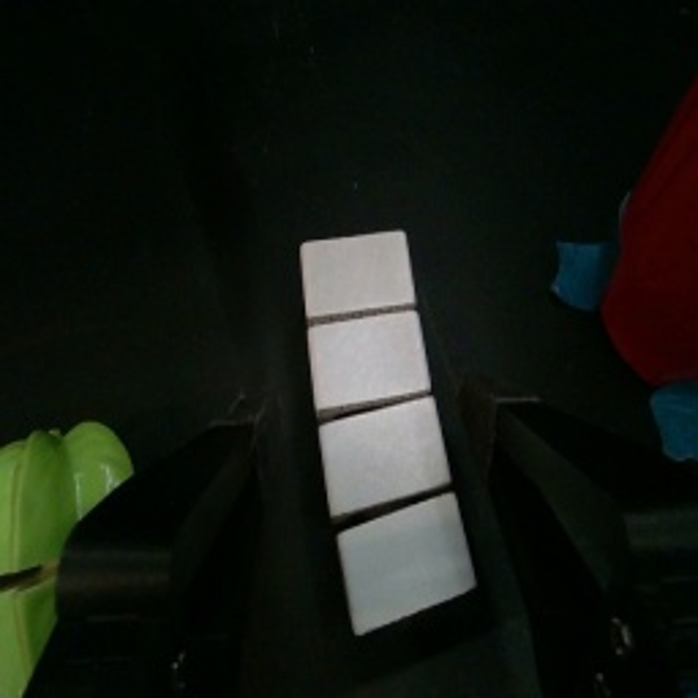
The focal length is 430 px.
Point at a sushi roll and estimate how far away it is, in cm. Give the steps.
Location: (380, 429)
Opposite edges: (320, 441), (437, 417)
Size in the image = sqrt((437 - 320)^2 + (441 - 417)^2) = 119 px
True size: about 3.6 cm
Distance from the camera = focal length * true size / size in the image = 430 * 3.6 / 119 = 13.0 cm
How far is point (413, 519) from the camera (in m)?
0.121
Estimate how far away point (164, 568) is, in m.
0.070
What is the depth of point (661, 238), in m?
0.132
